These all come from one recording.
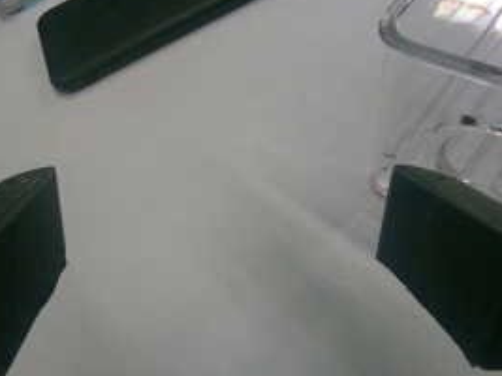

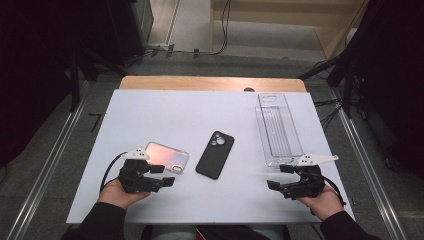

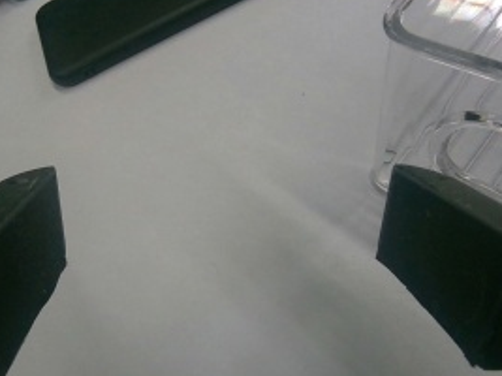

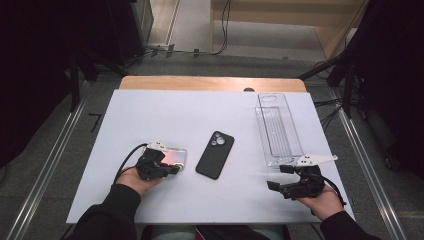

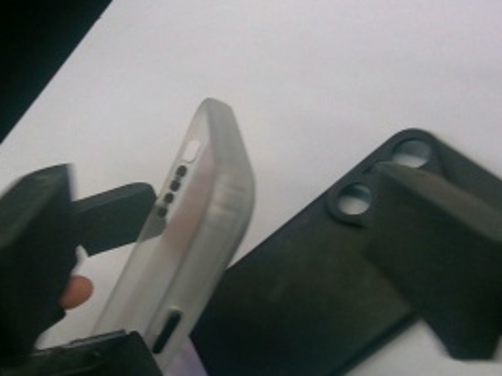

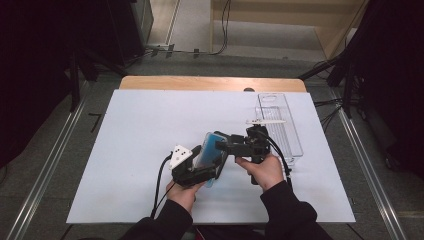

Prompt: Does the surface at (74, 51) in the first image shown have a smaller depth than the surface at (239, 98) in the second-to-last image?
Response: yep

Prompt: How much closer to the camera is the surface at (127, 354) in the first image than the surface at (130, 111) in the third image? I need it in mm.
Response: 58 mm

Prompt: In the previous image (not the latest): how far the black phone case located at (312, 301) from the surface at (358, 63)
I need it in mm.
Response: 162 mm

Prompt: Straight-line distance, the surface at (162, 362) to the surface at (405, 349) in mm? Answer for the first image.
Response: 80 mm

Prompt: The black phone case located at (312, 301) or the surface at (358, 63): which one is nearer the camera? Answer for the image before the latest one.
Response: the black phone case located at (312, 301)

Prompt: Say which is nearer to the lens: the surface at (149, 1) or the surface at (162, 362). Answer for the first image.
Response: the surface at (162, 362)

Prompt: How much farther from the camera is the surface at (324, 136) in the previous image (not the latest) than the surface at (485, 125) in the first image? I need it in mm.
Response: 98 mm

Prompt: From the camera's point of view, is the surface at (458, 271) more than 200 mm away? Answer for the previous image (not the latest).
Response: nope

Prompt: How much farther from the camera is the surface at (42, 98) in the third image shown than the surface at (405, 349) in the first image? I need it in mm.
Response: 88 mm

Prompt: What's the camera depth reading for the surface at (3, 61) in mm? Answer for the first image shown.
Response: 251 mm

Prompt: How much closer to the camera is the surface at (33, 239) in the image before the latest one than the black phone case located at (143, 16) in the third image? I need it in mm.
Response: 144 mm

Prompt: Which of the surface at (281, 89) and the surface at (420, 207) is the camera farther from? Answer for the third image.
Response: the surface at (281, 89)

